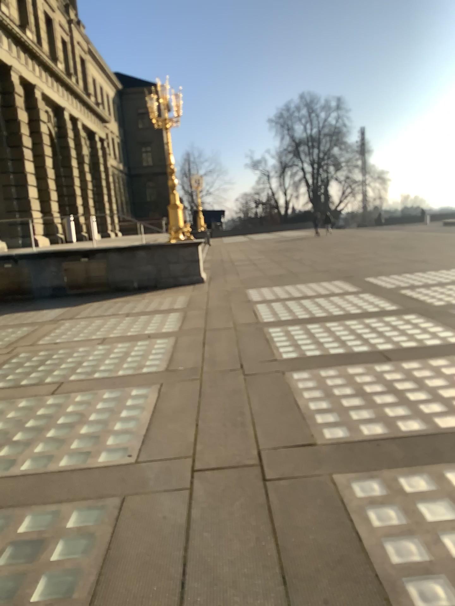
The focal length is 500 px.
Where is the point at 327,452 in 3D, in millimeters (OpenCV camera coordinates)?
(654, 1014, 3219)

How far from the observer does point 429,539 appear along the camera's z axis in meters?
2.30

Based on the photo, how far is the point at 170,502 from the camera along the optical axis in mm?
2797

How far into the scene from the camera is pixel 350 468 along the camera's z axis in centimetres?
299

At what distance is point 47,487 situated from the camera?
3051 mm

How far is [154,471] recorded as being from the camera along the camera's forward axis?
3.18 meters

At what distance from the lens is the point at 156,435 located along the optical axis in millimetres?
3736

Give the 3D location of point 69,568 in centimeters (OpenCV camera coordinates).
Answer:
(-74, 128, 233)

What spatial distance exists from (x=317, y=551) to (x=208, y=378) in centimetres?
275

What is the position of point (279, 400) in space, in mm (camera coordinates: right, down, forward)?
(453, 886, 4223)

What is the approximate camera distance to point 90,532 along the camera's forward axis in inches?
102

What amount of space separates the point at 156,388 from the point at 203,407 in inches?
30.2

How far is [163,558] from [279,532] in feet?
1.89

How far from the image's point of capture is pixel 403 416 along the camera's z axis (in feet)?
11.9

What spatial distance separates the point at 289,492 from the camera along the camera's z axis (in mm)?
2785

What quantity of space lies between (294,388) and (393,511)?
1.96 meters
